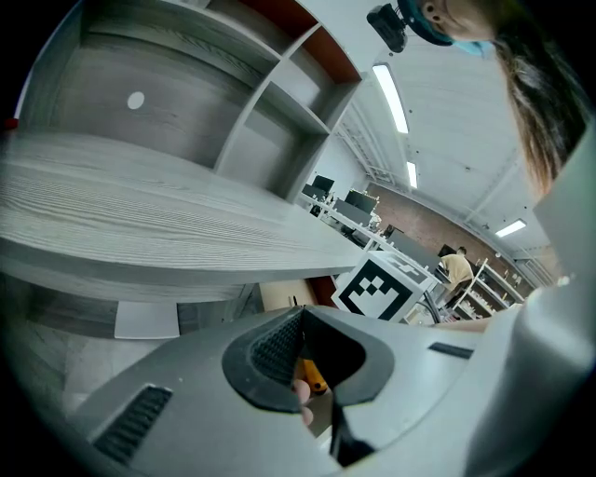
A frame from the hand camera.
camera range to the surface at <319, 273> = 0.4 feet
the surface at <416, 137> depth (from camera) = 6.4 feet
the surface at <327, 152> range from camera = 11.7 feet
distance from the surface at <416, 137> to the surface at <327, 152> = 7.4 feet
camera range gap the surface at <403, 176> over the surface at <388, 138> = 3.6 feet
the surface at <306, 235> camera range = 0.7 feet
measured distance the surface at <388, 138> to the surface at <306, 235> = 12.4 feet
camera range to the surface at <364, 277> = 0.4 feet
